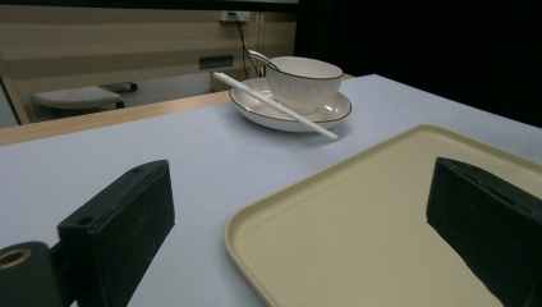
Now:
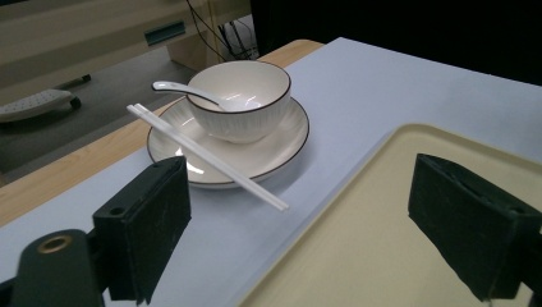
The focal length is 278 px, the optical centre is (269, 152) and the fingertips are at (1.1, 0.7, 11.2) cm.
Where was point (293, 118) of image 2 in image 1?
[337, 105]
